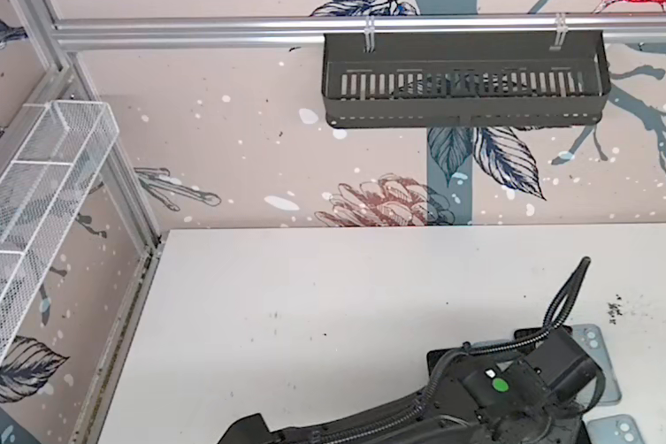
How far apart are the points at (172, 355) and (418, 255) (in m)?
0.473
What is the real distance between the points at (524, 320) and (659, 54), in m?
0.487
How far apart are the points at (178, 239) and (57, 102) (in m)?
0.361
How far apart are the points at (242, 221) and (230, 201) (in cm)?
6.3
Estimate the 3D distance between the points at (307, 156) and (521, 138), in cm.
38.8
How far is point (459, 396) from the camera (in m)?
0.574
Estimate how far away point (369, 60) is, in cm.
96.2
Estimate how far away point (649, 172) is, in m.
1.210
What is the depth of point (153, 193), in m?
1.225
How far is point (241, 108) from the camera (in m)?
1.097
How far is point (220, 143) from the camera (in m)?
1.142
